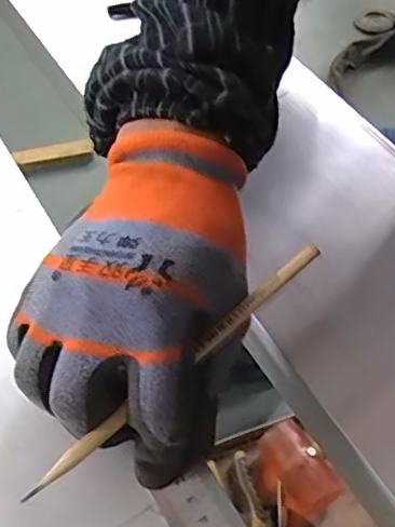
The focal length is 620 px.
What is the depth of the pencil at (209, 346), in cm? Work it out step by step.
Opposite edges: (20, 501), (317, 249)
Real size parallel to the image plane: about 17.3 cm
Size in the image = sqrt((317 - 20)^2 + (501 - 249)^2) = 390 px
Depth = focal length * real size / size in the image = 620 * 17.3 / 390 = 27.5 cm
